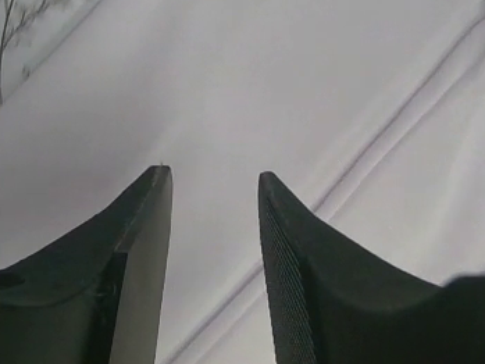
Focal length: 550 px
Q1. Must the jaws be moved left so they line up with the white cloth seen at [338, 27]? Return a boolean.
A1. False

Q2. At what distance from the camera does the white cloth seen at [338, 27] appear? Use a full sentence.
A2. Along the camera's viewing axis, the white cloth seen at [338, 27] is 21.4 centimetres out.

